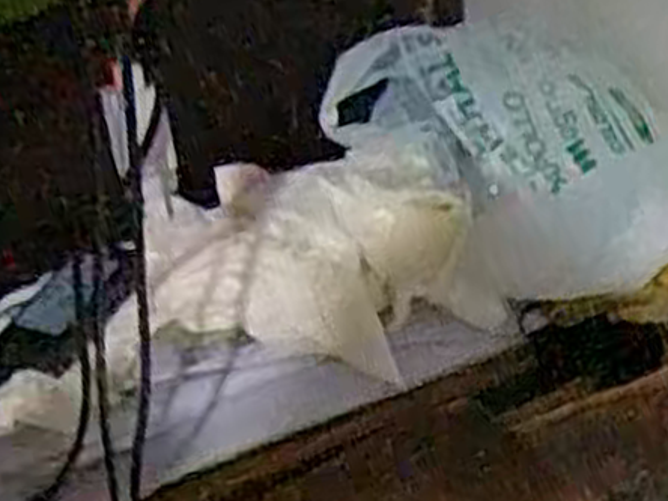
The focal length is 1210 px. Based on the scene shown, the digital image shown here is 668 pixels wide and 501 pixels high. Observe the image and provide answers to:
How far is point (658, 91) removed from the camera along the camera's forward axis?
1138 millimetres

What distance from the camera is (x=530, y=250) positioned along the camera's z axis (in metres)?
1.061

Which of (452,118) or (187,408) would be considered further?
(452,118)

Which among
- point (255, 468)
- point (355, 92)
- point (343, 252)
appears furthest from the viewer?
point (355, 92)

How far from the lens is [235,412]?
1020 mm

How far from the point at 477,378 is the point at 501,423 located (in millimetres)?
59

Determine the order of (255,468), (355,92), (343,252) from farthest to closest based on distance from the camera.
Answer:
1. (355,92)
2. (343,252)
3. (255,468)

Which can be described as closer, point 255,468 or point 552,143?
point 255,468

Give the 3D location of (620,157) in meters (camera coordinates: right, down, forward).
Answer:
(0.262, -0.087, 1.093)

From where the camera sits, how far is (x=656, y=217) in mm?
1053

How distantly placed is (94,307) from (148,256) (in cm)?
6.4

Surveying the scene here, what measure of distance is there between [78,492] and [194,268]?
0.211 metres

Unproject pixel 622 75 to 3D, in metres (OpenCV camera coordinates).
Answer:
(0.269, -0.165, 1.119)

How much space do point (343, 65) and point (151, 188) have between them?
36.1 cm

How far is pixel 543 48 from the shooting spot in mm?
1133

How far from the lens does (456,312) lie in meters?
1.067

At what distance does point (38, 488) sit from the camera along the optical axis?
0.960m

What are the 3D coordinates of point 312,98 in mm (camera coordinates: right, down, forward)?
(-18, -141, 1151)

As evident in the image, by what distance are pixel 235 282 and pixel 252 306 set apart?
0.025 meters

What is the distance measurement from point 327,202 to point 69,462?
307 millimetres

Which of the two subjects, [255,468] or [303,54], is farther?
[303,54]

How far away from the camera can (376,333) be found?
41.55 inches

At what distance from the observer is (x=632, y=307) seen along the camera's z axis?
3.707 ft
